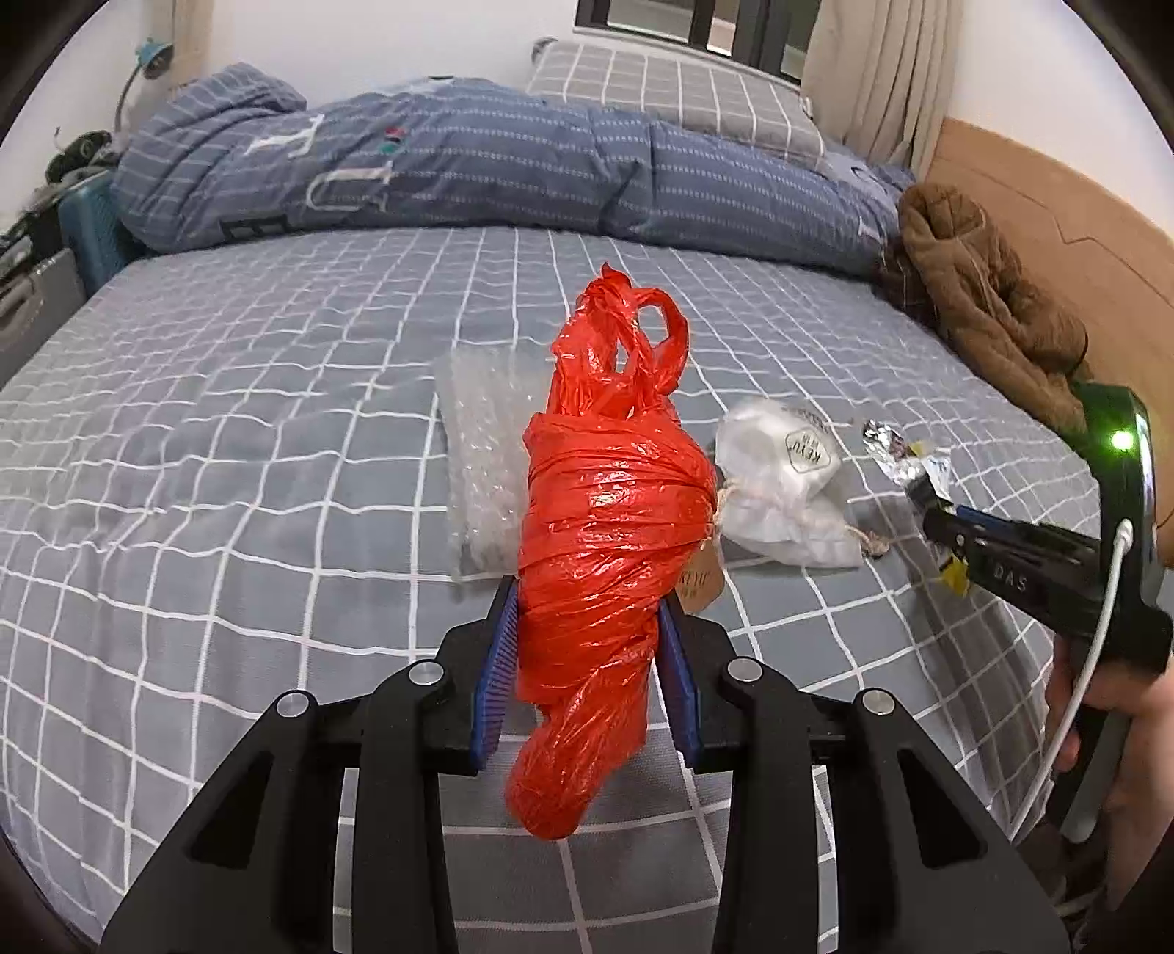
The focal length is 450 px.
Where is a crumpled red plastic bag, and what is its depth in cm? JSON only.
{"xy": [610, 514], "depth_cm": 10.4}
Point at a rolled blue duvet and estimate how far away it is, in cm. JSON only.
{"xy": [478, 177], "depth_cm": 53.0}
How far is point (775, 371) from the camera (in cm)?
37.6
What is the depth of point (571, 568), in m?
0.101
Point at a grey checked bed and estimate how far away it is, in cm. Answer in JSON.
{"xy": [221, 441], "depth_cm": 21.4}
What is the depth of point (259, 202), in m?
0.493
